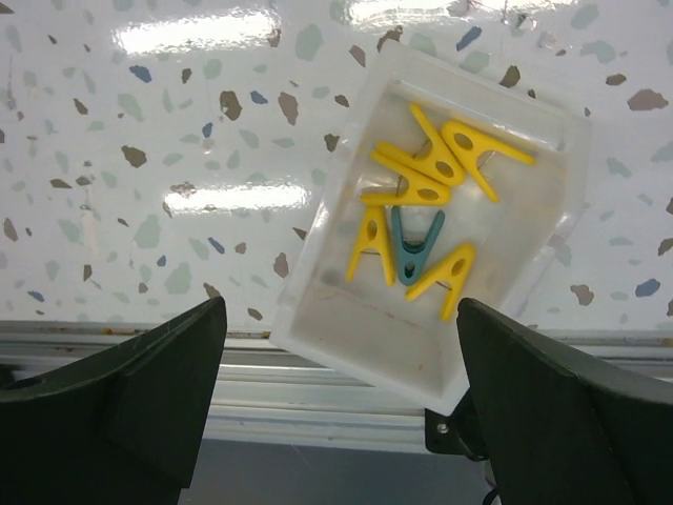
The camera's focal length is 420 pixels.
Does the yellow clip located at (x=454, y=267) appear on the left or right relative to the tool tip? I'm going with right.
Could you tell me how far to the left or right the teal clip located at (x=410, y=255) is from the fingers? Probably 4.6 cm right.
Let me know the depth of the yellow clip located at (x=454, y=267). Depth: 28.7 cm.
